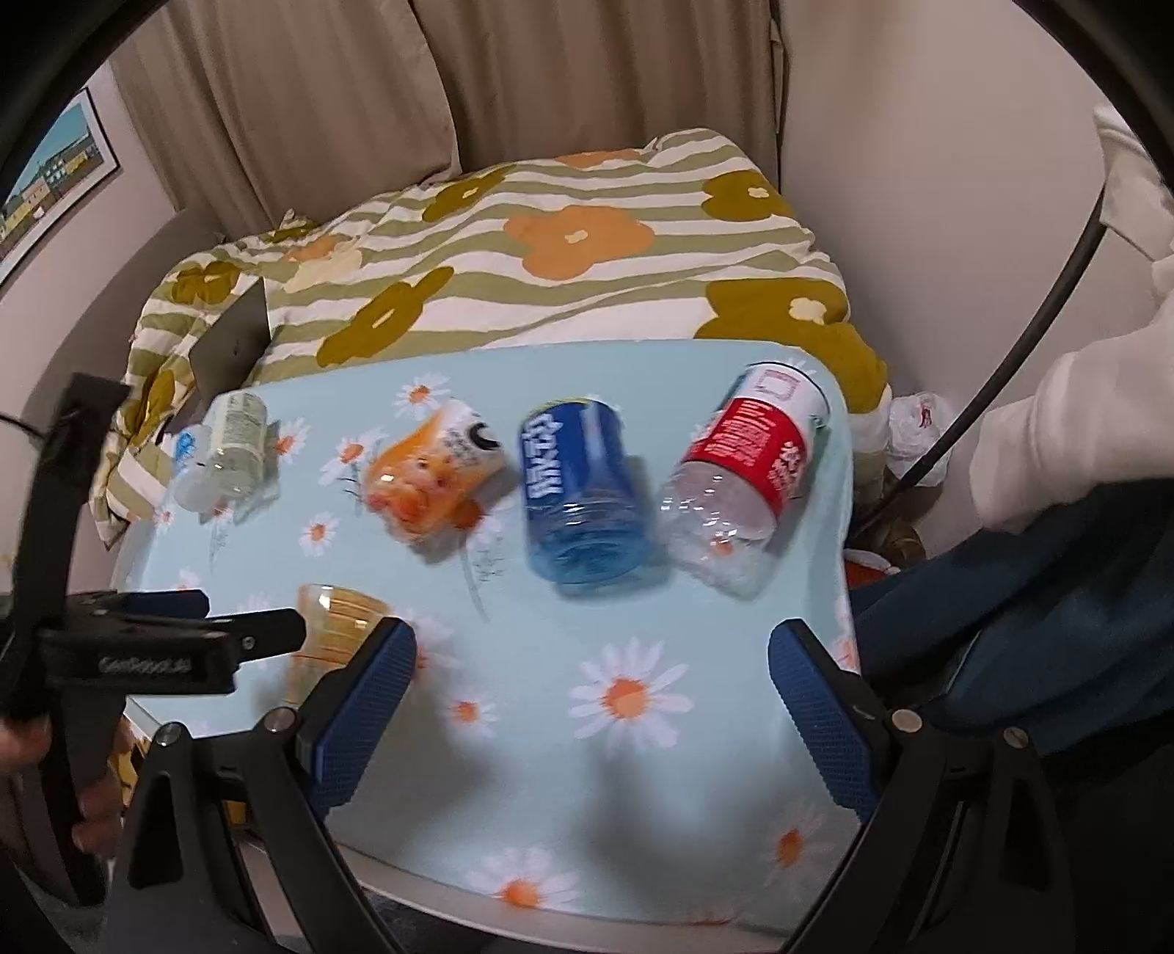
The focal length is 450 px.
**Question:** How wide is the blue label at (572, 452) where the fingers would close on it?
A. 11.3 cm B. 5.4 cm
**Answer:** B. 5.4 cm

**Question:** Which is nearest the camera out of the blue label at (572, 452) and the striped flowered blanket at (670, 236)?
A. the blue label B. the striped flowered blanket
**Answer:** A. the blue label

